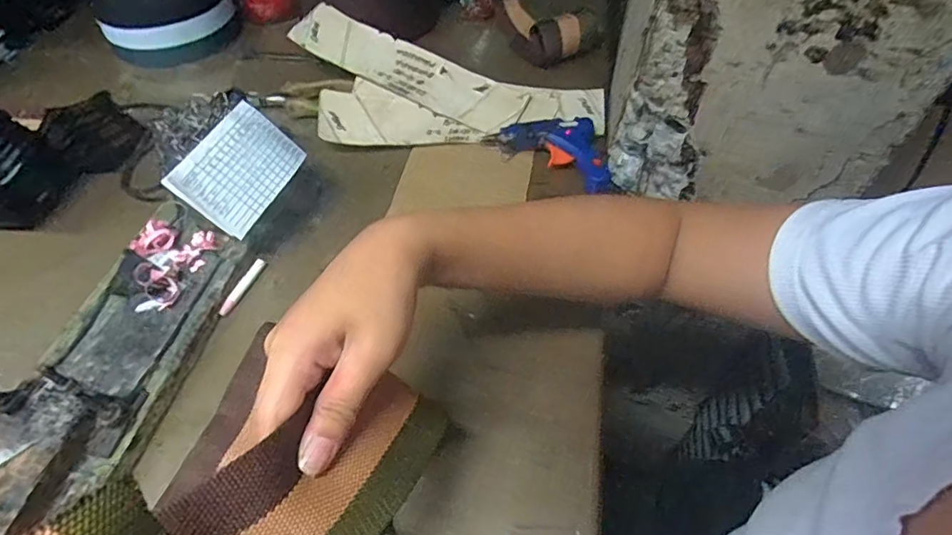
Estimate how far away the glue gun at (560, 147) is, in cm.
56.2
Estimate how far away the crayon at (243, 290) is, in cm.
47.1
